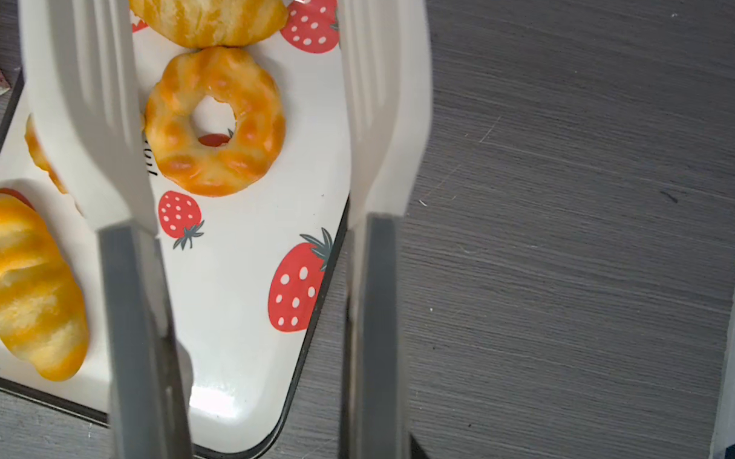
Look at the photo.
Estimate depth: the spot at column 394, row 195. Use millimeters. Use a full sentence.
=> The camera is separated from the spot at column 394, row 195 by 73 mm.
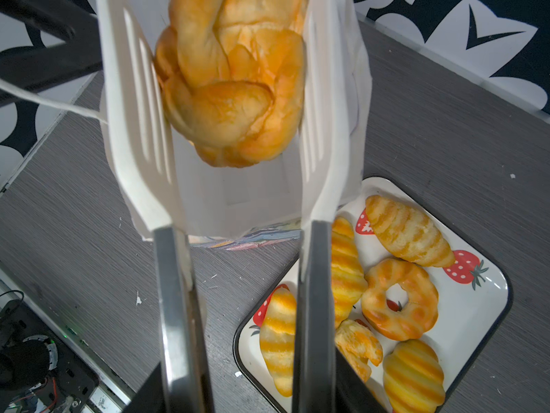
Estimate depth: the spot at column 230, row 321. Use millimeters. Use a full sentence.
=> The camera is separated from the spot at column 230, row 321 by 355 mm.
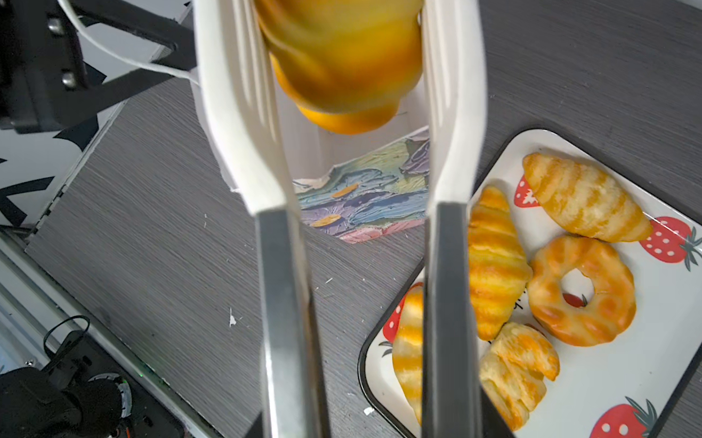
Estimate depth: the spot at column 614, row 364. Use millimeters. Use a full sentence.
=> The camera is separated from the spot at column 614, row 364 by 364 mm.
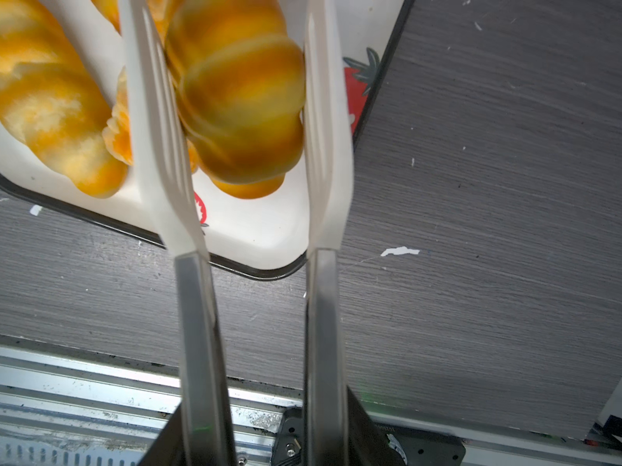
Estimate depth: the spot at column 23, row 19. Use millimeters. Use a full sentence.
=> The camera is separated from the spot at column 23, row 19 by 129 mm.
